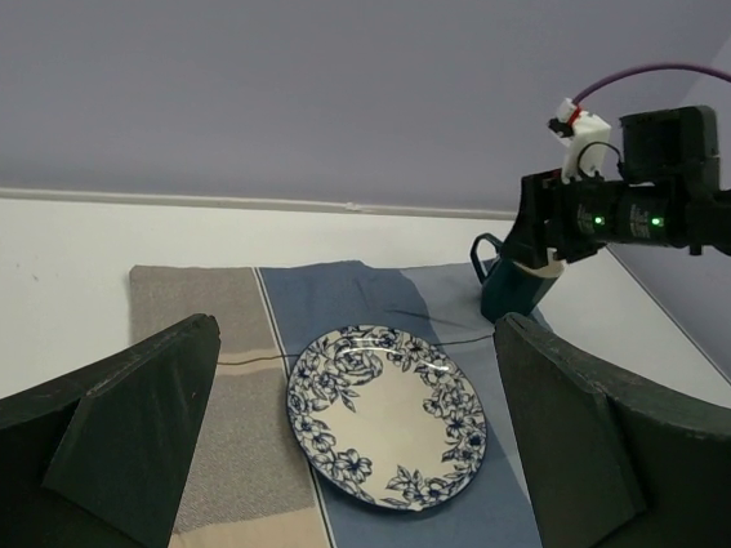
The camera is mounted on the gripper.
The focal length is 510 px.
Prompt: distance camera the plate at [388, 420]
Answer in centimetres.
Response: 52.3 cm.

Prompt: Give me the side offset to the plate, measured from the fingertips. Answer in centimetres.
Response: Right by 1.9 cm.

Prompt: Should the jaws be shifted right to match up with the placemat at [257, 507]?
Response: No.

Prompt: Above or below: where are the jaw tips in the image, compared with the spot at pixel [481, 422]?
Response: Above.

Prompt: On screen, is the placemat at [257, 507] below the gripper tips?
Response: Yes.

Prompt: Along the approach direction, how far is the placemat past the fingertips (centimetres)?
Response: 2.6 cm.

